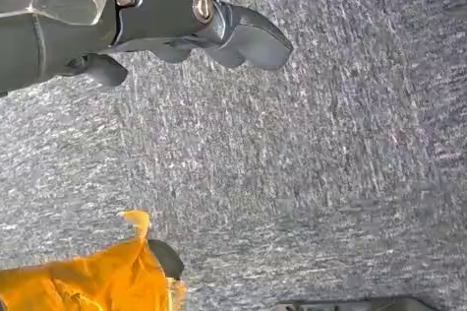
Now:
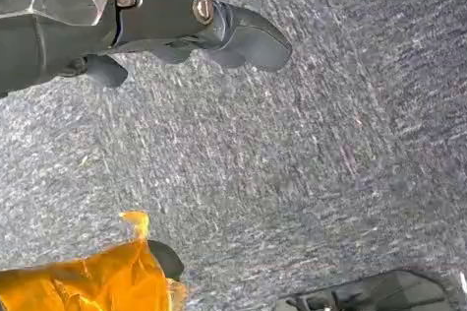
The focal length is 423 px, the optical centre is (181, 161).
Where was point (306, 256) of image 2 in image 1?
[314, 265]
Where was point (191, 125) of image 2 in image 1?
[217, 112]
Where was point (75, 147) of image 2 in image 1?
[93, 113]
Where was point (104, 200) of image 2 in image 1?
[115, 173]
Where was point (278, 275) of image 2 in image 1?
[282, 279]
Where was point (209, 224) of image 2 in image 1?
[220, 216]
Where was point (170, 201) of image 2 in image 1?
[183, 185]
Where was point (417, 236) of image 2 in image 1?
[433, 266]
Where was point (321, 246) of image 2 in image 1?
[331, 258]
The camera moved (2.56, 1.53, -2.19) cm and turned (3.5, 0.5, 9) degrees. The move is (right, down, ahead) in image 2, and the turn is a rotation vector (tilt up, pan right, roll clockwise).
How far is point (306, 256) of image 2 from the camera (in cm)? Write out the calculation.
Same point in image 1: (314, 265)
Lens distortion: small
Corrected for the turn = (314, 265) rotated by (-3.5, -0.5, -9) degrees = (329, 270)
Parallax in x = 329 − 306 = 23 px
Pixels from centre = 329 − 181 = 148 px
Depth = (focal length × move right − pixels from centre × move ahead) ÷ parallax = (423 × 2.56 − 148 × (-2.19)) ÷ 23 = (1082.88 − (-324.12)) ÷ 23 = 1407 ÷ 23 = 61.2 cm
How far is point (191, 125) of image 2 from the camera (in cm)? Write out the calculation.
Same point in image 1: (217, 112)
Lens distortion: small
Corrected for the turn = (217, 112) rotated by (-3.5, -0.5, -9) degrees = (207, 133)
Parallax in x = 207 − 191 = 16 px
Pixels from centre = 207 − 181 = 26 px
Depth = (focal length × move right − pixels from centre × move ahead) ÷ parallax = (423 × 2.56 − 26 × (-2.19)) ÷ 16 = (1082.88 − (-56.94)) ÷ 16 = 1139.82 ÷ 16 = 71.2 cm
